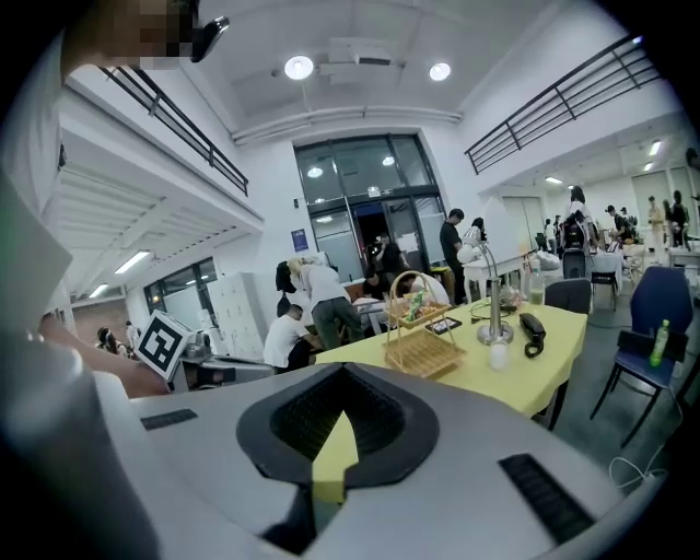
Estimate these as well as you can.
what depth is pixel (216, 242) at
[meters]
3.075 meters.

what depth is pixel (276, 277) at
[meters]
3.108 meters.

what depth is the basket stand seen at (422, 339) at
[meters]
0.663 meters.

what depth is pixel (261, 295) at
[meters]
3.332 meters.

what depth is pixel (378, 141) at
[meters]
3.621 meters.

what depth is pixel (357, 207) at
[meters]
3.687 meters.

